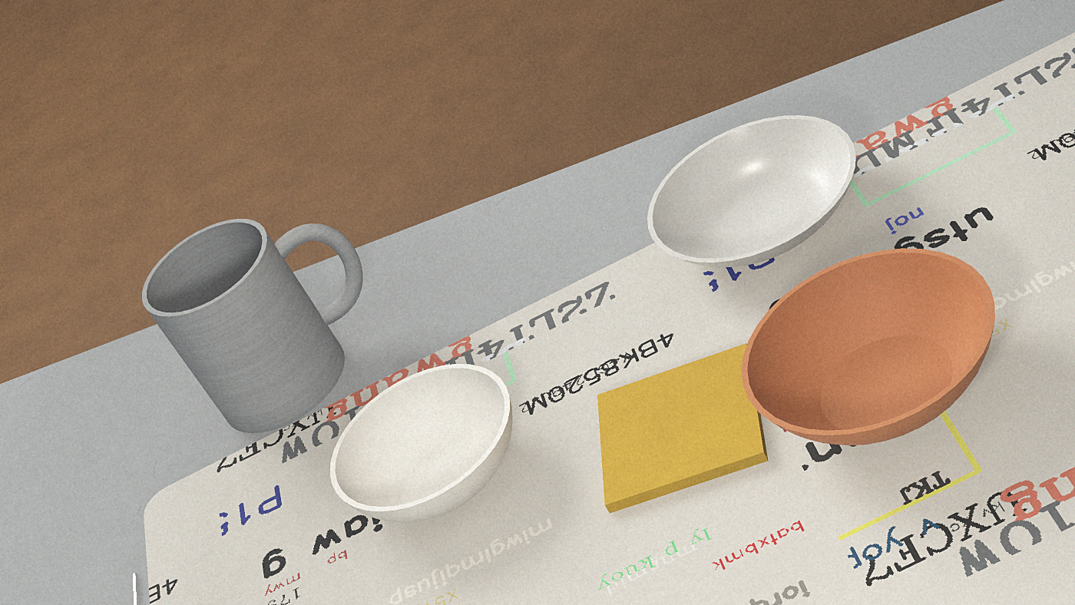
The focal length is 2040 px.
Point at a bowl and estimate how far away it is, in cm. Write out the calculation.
Pixel: (752, 191)
Opposite edges: (655, 242), (852, 143)
Span in the image = √((852 − 655)² + (242 − 143)²) = 220 px
True span ≈ 11.7 cm
Distance from the camera = focal length × true span ÷ span in the image = 2040 × 11.7 ÷ 220 = 108.5 cm
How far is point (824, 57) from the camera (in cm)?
248.1
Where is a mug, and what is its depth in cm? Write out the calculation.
Pixel: (253, 323)
Opposite edges: (188, 367), (354, 248)
Span in the image = √((354 − 188)² + (367 − 248)²) = 204 px
True span ≈ 11.4 cm
Distance from the camera = focal length × true span ÷ span in the image = 2040 × 11.4 ÷ 204 = 114.0 cm
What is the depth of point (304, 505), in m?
1.084
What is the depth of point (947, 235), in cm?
102.7
